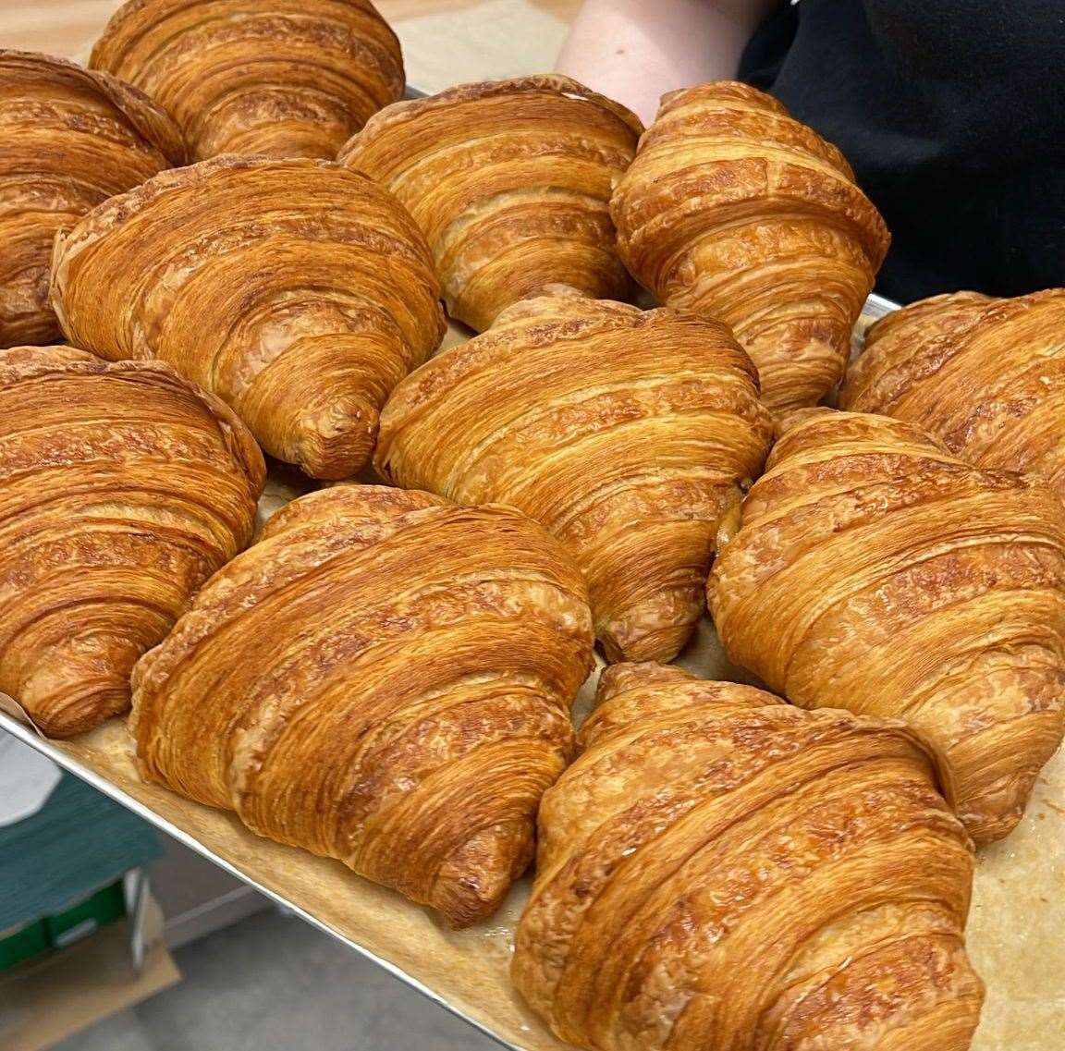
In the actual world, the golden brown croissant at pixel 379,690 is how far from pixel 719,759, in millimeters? 86 mm
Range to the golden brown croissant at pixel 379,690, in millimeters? 505 mm
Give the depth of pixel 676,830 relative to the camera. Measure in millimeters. 480 mm
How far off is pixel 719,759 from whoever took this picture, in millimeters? 490 mm
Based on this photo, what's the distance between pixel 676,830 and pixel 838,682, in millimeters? 72 mm
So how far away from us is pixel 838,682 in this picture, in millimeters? 526 mm
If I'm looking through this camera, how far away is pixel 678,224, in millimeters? 616 mm
